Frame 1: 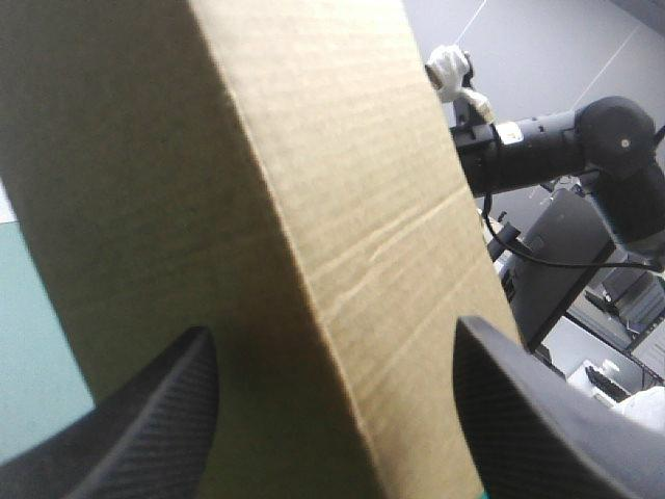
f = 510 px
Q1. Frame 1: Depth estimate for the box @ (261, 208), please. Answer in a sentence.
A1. The camera is 4.4 in from the box @ (261, 208).

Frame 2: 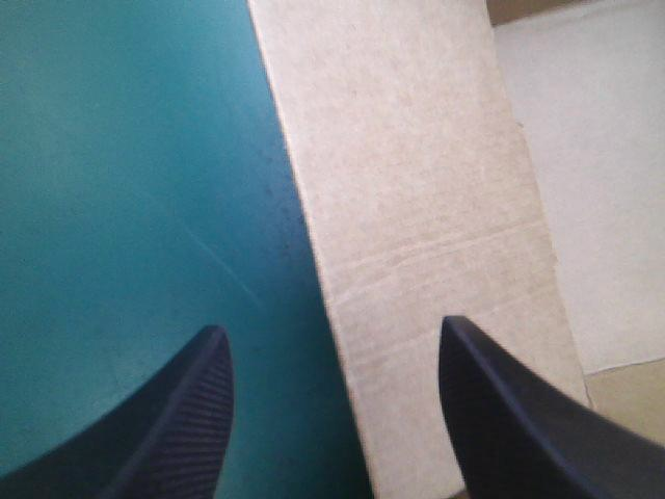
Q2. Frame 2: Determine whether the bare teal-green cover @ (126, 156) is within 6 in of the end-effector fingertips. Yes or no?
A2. No.

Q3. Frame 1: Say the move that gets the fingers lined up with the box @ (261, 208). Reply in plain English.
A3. 0.6 in to the left and 1.4 in up, then it's aligned.

